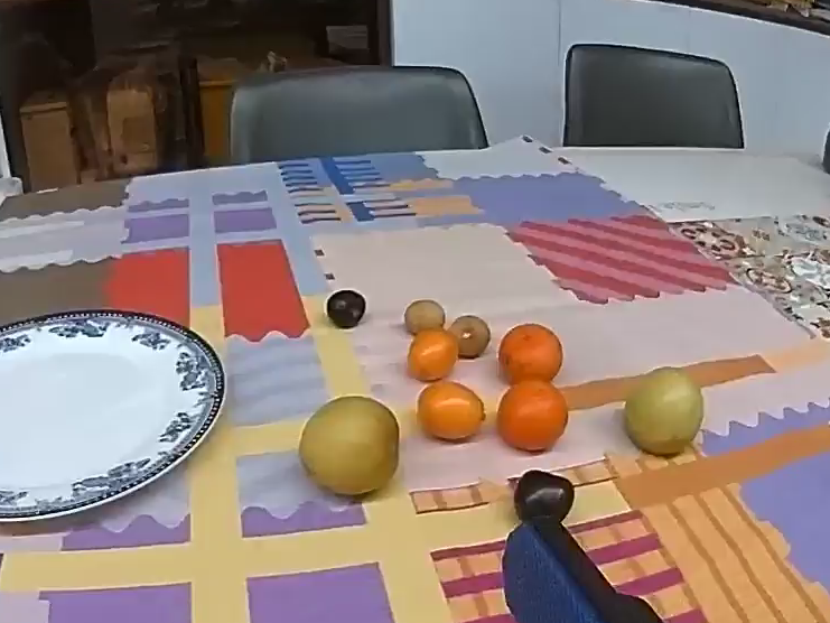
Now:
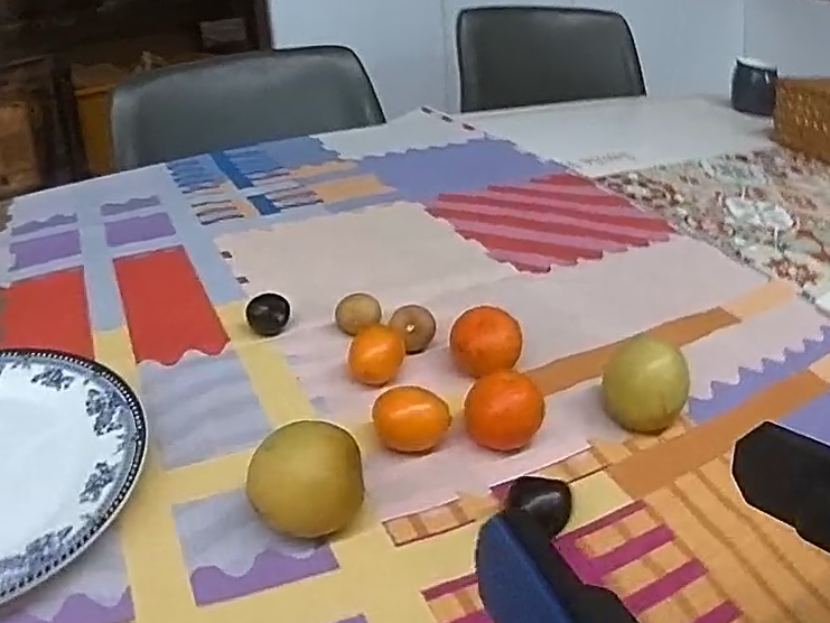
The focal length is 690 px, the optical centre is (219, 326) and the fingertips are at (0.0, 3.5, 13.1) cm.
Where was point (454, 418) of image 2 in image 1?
[488, 416]
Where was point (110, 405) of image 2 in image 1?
[197, 367]
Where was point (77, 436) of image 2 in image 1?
[165, 389]
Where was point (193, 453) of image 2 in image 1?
[261, 416]
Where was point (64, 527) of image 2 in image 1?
[143, 459]
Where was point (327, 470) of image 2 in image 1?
[368, 439]
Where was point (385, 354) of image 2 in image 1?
[439, 354]
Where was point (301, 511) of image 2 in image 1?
[341, 470]
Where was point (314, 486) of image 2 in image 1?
[354, 450]
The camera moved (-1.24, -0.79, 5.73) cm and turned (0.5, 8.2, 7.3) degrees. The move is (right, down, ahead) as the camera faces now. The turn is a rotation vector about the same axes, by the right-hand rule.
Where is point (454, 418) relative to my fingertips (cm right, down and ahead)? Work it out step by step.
Same point in image 1: (488, 416)
Lens distortion: too large to triangulate
Depth by eye ≈ 34.0 cm
Right of the camera ≈ 12.1 cm
Down from the camera ≈ 4.8 cm
From the fingertips = (right, down, depth) − fingertips = (12.1, 4.8, 34.0) − (0.0, 3.5, 13.1) = (12.1, 1.3, 20.9) cm
Would closing now pinch that exact spot? no
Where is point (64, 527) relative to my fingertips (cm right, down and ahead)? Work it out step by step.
Same point in image 1: (143, 459)
Lens distortion: too large to triangulate
Depth by eye ≈ 29.2 cm
Right of the camera ≈ -6.9 cm
Down from the camera ≈ 8.9 cm
From the fingertips = (right, down, depth) − fingertips = (-6.9, 8.9, 29.2) − (0.0, 3.5, 13.1) = (-6.9, 5.4, 16.1) cm
Would closing now pinch that exact spot? no
